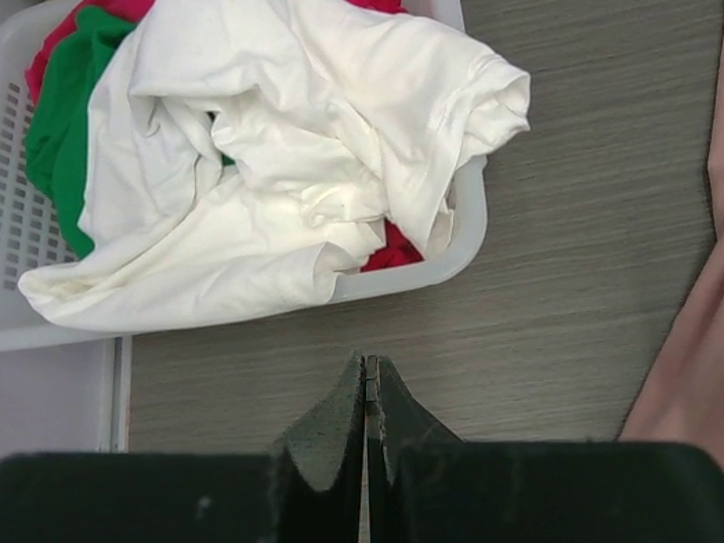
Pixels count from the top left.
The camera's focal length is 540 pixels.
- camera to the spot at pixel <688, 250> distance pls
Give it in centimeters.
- 34.9 centimeters
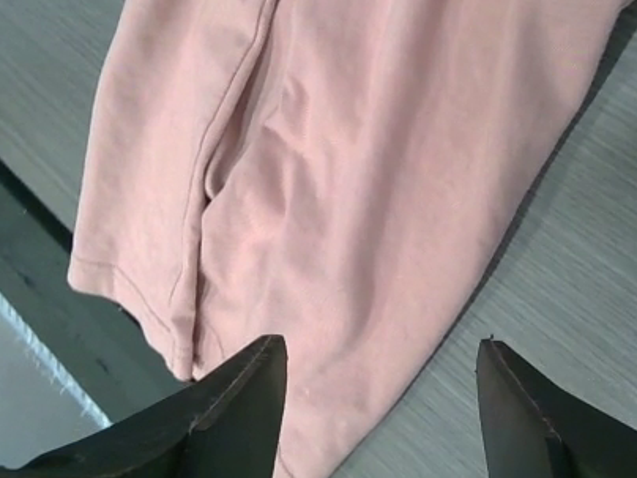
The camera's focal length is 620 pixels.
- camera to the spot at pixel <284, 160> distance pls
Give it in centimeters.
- 25.6 centimeters
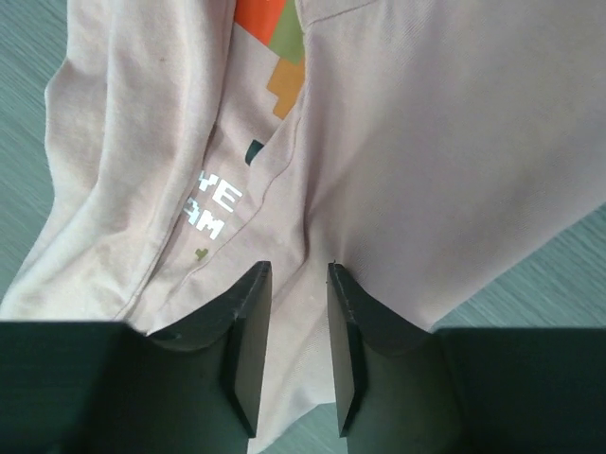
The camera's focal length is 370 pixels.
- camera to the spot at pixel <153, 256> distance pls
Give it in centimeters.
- 20.4 centimeters
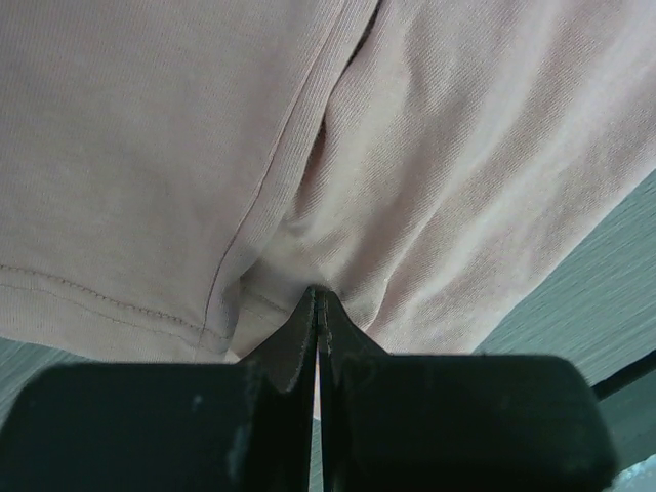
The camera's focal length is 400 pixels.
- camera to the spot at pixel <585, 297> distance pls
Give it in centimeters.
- 18.8 centimeters
